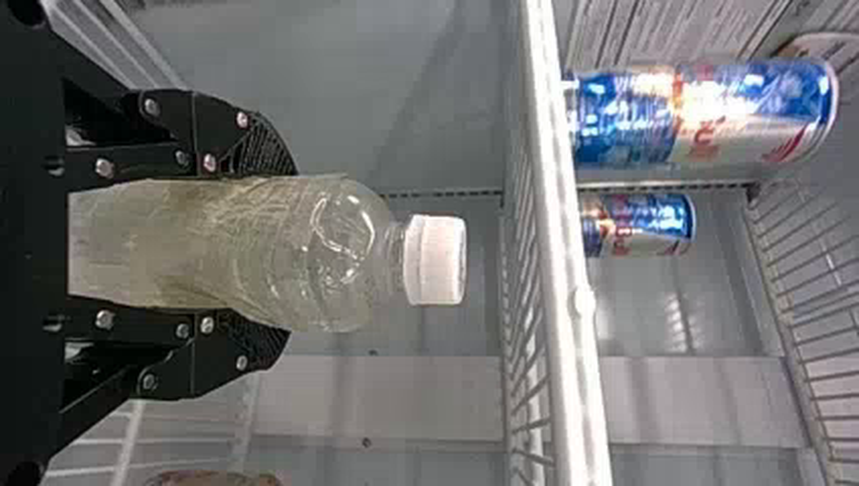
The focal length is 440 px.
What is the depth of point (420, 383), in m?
0.468
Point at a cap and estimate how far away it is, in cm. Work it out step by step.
Location: (434, 246)
Edges: (434, 217), (434, 304)
Span in pixels = 304 - 217 = 87 px
Real span: about 2.9 cm
Distance from the camera = focal length * real span / span in pixels = 440 * 2.9 / 87 = 14.7 cm
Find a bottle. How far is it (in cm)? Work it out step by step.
Location: (290, 250)
Edges: (267, 179), (267, 325)
Span in pixels = 325 - 179 = 146 px
Real span: about 4.9 cm
Distance from the camera = focal length * real span / span in pixels = 440 * 4.9 / 146 = 14.8 cm
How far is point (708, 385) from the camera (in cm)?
43.4
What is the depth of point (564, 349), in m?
0.139
